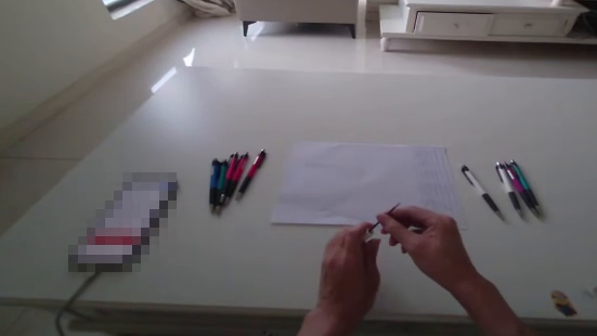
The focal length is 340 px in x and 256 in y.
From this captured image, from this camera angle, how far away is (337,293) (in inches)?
18.58

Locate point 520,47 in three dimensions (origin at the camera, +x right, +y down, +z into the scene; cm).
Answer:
(116.0, -79.9, 150.8)

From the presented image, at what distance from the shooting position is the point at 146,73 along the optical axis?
2037 millimetres

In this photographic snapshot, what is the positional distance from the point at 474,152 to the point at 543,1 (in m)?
1.512

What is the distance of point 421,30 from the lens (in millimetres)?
1512

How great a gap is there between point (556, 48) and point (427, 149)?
1.644 meters

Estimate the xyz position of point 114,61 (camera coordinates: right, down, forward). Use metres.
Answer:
(-0.916, -0.702, 1.744)

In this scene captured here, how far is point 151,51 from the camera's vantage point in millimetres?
1959

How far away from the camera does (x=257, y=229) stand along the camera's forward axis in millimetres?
609

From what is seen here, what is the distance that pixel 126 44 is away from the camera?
1715 mm

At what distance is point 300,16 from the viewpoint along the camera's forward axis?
64.32 inches

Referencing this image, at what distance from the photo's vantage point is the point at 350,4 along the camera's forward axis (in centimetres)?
160.0

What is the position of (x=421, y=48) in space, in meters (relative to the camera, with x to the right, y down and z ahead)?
(0.656, -0.831, 1.655)

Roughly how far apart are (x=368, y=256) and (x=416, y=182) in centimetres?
20.4

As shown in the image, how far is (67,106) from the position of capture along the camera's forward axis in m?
1.701
